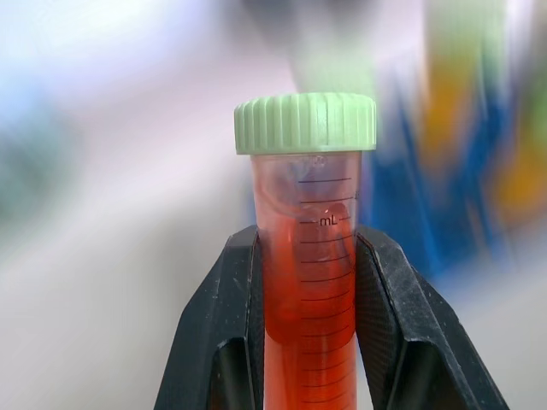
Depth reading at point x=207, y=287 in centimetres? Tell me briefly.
Roughly 6.9 cm from the viewpoint.
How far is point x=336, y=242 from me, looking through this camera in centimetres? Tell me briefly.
I'd say 8.0 cm.
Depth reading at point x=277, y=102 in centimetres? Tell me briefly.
Roughly 7.3 cm from the viewpoint.
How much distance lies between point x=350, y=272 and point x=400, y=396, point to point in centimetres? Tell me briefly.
I get 2.9 cm.
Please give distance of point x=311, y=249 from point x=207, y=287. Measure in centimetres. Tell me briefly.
Roughly 2.6 cm in a straight line.
